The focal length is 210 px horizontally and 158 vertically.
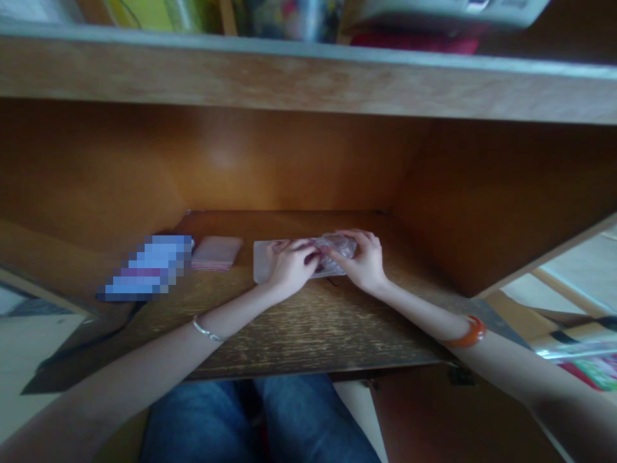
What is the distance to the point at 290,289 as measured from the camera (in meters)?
0.295

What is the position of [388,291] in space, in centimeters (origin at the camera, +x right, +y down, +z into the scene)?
(11.1, 11.1, 28.6)

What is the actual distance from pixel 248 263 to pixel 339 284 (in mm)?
175

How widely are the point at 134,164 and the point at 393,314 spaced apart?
0.533 metres

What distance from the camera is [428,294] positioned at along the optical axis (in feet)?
1.154

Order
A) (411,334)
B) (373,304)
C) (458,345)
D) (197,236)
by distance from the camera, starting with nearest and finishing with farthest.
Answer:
(458,345) → (411,334) → (373,304) → (197,236)

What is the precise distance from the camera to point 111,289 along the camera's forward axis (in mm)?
277

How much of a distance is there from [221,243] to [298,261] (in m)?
0.205

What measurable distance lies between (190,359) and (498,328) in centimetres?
40.9

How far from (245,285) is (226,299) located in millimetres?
39

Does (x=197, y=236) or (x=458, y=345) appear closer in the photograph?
(x=458, y=345)

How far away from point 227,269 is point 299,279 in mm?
145

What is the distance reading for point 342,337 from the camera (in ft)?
0.904

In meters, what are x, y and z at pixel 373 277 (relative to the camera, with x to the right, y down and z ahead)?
(0.093, 0.087, 0.295)

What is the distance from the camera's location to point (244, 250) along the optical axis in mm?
418

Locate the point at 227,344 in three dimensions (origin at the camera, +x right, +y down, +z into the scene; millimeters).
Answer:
(-104, 194, 260)

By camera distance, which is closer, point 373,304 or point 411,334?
point 411,334

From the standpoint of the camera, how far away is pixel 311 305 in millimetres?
316

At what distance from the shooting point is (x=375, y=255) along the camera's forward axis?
1.014 feet

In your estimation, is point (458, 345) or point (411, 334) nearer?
point (458, 345)

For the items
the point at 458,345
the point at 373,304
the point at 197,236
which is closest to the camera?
the point at 458,345

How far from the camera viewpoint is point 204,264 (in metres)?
0.363

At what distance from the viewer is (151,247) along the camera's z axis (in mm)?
333
